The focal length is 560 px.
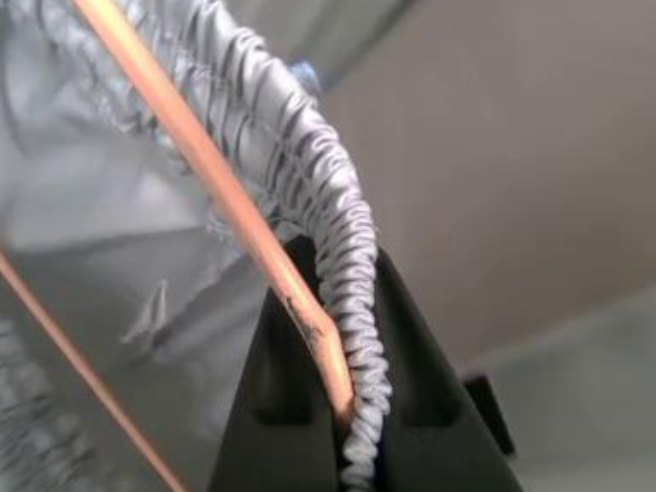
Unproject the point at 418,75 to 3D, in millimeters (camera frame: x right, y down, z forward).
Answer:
(209, -407, 1357)

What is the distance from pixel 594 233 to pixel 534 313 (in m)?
0.20

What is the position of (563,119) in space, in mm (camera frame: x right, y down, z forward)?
(447, -242, 1113)

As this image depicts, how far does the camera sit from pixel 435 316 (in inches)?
52.88

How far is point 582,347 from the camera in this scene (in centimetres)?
110.5

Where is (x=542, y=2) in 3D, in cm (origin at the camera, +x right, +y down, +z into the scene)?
(41.4, -47.4, 113.0)

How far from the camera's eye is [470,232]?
127.3cm

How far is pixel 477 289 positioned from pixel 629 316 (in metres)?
0.31

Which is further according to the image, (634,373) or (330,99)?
(330,99)

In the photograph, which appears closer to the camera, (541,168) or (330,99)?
(541,168)

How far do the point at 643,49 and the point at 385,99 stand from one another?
58.1 centimetres

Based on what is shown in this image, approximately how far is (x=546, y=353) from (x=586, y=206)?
303 mm

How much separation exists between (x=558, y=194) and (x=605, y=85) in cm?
20.9

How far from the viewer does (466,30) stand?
125.5 cm

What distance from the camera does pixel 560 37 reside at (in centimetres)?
110.9

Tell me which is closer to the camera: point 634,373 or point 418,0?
point 634,373

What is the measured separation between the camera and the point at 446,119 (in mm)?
1306

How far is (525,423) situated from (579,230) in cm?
41.9

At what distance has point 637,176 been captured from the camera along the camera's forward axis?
1027mm

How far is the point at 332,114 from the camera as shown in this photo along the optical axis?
1.54m

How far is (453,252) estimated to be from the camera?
4.281 feet
